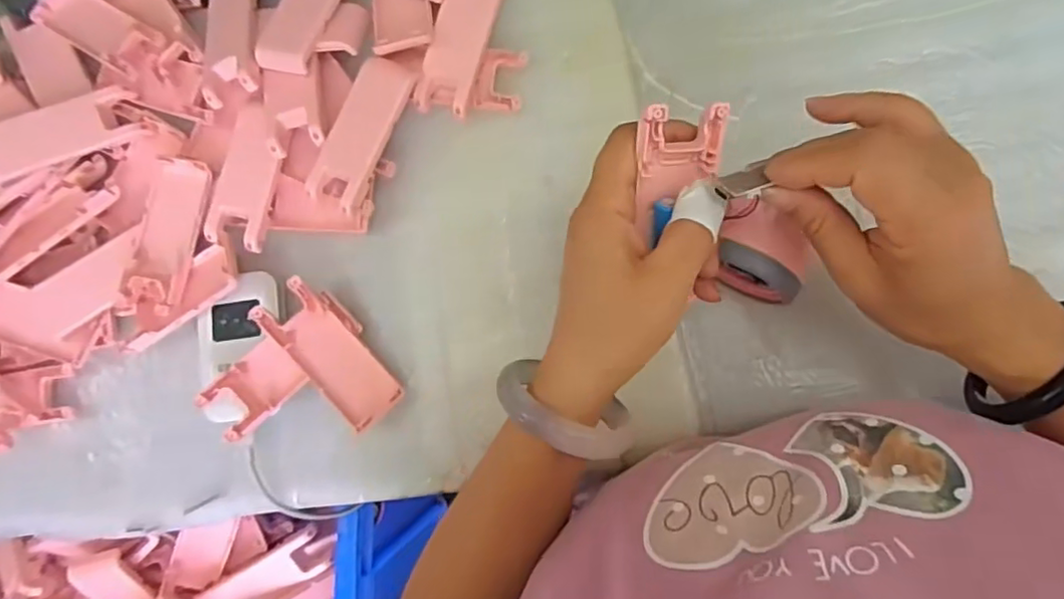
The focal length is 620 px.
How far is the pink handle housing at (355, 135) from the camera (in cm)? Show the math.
Opposite edges: (406, 66), (341, 209)
Actual size ≈ 10.2 cm
Size in the image = √((406 - 341)² + (209 - 66)²) = 157 px
Depth = focal length × actual size / size in the image = 620 × 10.2 / 157 = 40.3 cm
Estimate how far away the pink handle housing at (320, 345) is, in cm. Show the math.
Opposite edges: (288, 279), (398, 403)
Actual size ≈ 10.7 cm
Size in the image = √((398 - 288)² + (403 - 279)²) = 166 px
Depth = focal length × actual size / size in the image = 620 × 10.7 / 166 = 40.0 cm
